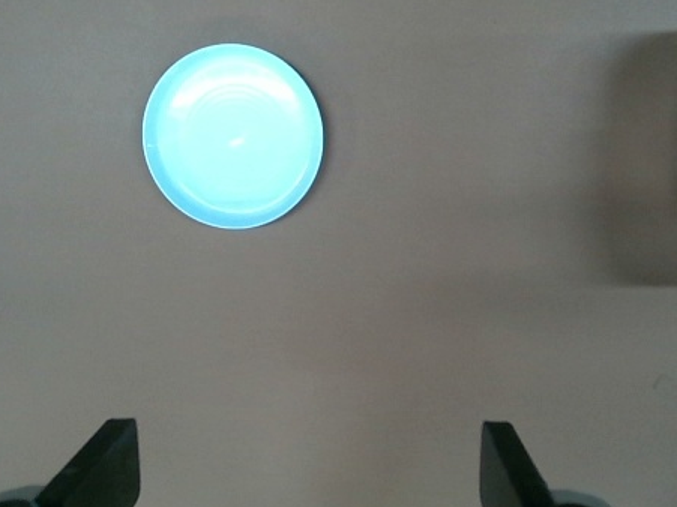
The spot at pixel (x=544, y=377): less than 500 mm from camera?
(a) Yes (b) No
b
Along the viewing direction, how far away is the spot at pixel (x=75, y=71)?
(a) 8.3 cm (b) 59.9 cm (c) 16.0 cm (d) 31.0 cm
b
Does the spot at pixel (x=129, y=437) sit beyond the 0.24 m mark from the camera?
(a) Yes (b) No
b
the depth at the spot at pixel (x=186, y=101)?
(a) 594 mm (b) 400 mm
a
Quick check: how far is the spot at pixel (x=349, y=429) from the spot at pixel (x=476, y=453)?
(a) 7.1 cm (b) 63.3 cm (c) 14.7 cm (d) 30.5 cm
c
